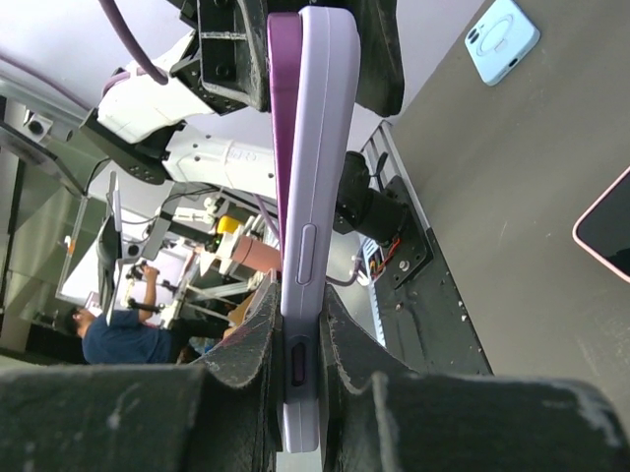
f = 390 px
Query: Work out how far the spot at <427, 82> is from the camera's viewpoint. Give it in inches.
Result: It's 26.2in away.
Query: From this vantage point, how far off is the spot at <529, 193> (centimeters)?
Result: The depth is 36.2cm.
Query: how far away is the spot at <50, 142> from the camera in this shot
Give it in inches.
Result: Looks like 29.6in.
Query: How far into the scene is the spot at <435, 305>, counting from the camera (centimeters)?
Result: The spot at <435, 305> sits about 41.3cm away.
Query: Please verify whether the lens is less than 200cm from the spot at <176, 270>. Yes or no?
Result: no
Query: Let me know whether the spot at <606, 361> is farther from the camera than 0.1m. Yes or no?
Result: yes
